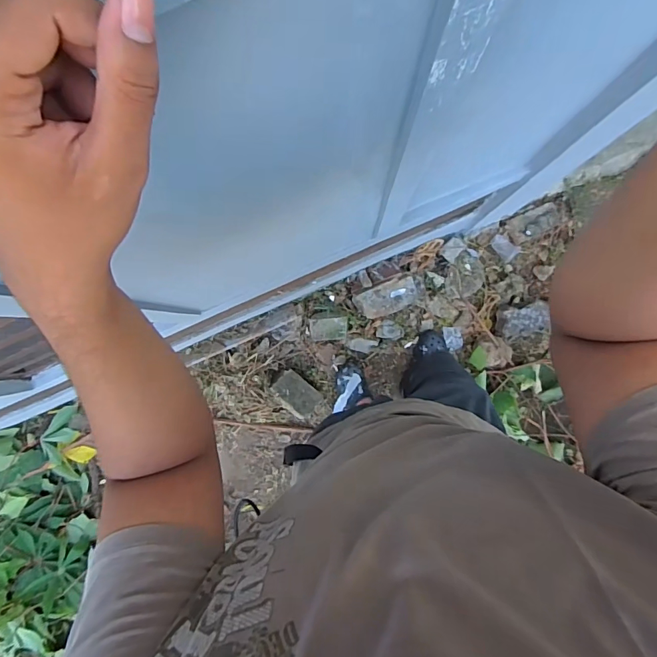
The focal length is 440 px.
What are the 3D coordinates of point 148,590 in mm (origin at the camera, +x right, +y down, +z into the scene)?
(-120, 175, 294)

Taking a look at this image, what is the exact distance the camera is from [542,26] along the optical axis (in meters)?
0.740

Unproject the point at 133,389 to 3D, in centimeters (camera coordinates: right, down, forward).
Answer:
(-13.3, 4.1, 30.0)

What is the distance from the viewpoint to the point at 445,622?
0.224m

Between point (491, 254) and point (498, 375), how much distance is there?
41.8 cm

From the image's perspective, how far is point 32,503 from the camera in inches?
61.52

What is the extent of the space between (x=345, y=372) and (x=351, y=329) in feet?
0.497

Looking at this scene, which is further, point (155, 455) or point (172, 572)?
point (155, 455)

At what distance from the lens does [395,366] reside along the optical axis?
1.587 metres

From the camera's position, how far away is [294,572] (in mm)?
283

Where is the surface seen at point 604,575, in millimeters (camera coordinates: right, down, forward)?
(138, 123, 220)

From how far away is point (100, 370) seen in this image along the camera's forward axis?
0.264 metres

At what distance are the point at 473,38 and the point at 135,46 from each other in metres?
0.276

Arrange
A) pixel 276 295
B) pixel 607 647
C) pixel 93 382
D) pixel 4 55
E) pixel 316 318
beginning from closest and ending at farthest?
pixel 4 55
pixel 607 647
pixel 93 382
pixel 276 295
pixel 316 318

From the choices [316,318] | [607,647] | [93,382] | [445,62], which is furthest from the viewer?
[316,318]

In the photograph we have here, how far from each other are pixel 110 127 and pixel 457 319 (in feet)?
4.890

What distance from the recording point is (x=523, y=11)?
0.724 metres

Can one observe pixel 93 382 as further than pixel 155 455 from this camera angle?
No

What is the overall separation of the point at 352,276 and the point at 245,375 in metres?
0.494

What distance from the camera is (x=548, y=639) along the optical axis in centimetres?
20.6

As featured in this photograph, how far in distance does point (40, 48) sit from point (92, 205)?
0.053m

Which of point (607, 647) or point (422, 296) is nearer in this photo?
point (607, 647)

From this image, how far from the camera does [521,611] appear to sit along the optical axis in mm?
221
